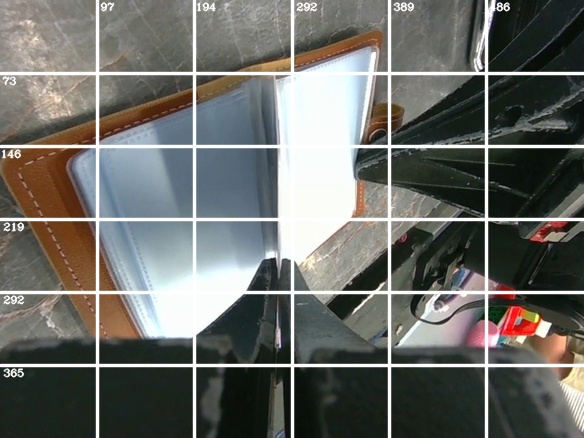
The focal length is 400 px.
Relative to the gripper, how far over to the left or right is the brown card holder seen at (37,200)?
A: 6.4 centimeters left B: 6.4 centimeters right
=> A: 6.4 centimeters left
